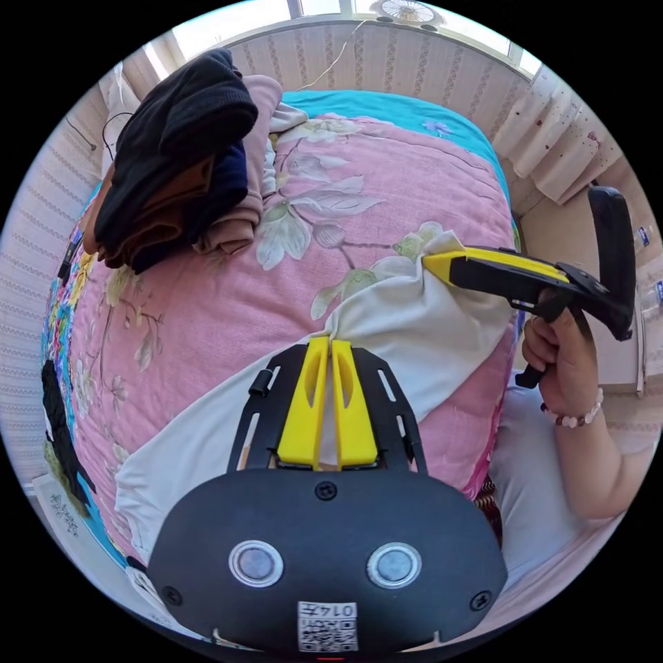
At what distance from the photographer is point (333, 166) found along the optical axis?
0.218m

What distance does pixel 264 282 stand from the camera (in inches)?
7.70

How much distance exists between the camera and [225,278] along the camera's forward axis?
0.655 feet

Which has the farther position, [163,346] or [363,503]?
[163,346]

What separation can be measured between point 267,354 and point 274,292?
65mm

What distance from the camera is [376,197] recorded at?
0.203m

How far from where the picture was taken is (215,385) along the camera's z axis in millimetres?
179

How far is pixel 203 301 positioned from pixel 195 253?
0.079m

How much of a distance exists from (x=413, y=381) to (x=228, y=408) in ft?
0.602

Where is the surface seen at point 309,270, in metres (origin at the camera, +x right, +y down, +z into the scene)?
(-0.028, -0.069, 0.194)

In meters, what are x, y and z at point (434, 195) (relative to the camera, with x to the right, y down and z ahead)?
(0.131, -0.189, 0.198)

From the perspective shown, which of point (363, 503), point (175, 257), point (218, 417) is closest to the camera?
point (363, 503)

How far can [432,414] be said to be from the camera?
16.8 cm

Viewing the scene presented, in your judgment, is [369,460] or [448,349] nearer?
[369,460]

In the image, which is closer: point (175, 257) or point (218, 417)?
point (218, 417)

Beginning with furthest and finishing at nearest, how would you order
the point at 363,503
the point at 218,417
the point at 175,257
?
the point at 175,257
the point at 218,417
the point at 363,503

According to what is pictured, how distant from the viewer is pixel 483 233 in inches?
7.44

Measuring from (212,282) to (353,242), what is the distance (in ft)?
0.561

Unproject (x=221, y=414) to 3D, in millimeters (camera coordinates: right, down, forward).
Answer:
(-118, 79, 172)

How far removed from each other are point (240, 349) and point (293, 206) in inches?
7.19

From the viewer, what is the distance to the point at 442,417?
0.167m

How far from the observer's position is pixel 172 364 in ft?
0.610

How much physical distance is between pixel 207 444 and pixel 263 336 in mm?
138
